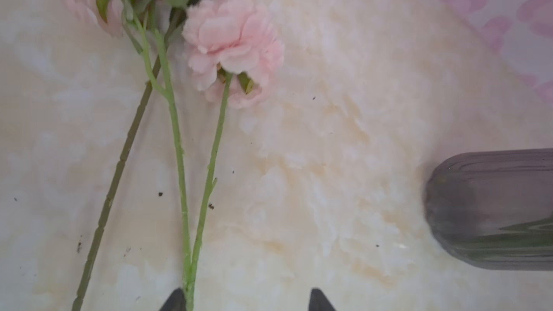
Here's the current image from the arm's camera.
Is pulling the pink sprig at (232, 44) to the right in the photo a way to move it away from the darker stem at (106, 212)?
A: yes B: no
A
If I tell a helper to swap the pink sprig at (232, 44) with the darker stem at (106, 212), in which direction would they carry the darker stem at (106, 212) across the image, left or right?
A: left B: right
B
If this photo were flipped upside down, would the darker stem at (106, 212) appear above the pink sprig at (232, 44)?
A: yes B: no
A
